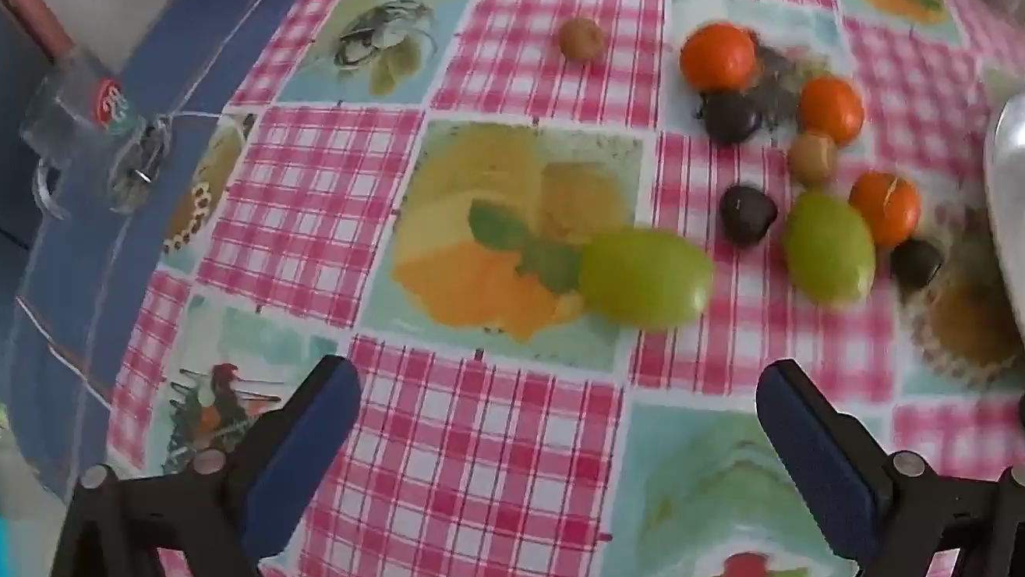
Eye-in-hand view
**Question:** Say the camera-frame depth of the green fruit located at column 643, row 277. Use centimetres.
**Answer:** I'd estimate 17.5 centimetres.

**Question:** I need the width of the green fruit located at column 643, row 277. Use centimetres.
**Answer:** Around 5.2 centimetres, I'd say.

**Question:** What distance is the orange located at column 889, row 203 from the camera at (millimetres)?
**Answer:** 183 millimetres or so.

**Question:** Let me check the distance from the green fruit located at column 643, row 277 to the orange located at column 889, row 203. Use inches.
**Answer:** The distance is about 5.0 inches.

